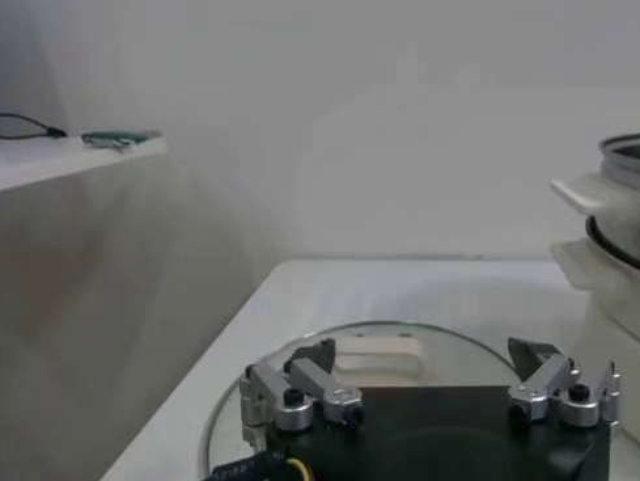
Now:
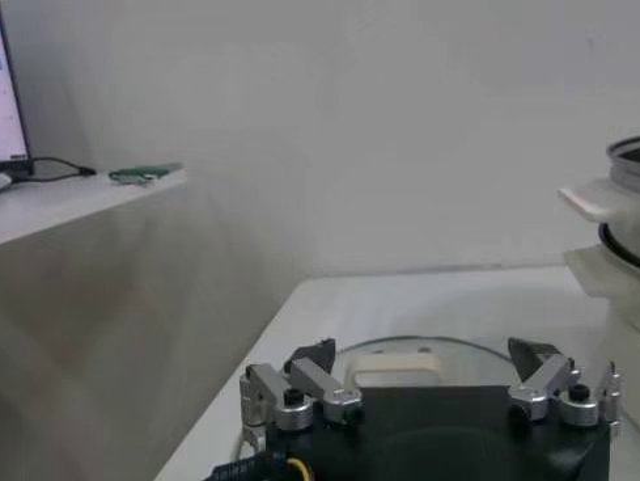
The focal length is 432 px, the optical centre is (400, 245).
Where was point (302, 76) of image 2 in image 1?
[293, 50]
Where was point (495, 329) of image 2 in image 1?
[477, 319]
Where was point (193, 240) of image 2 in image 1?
[169, 213]
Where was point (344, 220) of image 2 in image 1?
[328, 202]
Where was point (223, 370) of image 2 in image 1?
[191, 349]
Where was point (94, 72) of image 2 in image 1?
[70, 28]
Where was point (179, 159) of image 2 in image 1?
[158, 127]
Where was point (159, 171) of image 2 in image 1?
[136, 136]
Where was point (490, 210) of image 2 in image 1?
[475, 200]
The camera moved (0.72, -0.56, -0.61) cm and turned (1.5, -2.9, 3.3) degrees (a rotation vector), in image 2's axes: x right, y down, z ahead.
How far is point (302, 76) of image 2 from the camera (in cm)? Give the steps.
Match in image 1: (293, 50)
Lens distortion: small
Without the rotation = (293, 50) rotated by (-1.5, 2.9, -3.3) degrees = (307, 71)
Parallax in x = 307 − 302 = 5 px, too small to triangulate
Estimated depth ≈ 63.6 cm
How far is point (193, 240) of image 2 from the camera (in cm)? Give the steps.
Match in image 1: (169, 213)
Lens distortion: small
Without the rotation = (169, 213) rotated by (-1.5, 2.9, -3.3) degrees = (196, 237)
Parallax in x = 196 − 193 = 3 px, too small to triangulate
Estimated depth ≈ 73.8 cm
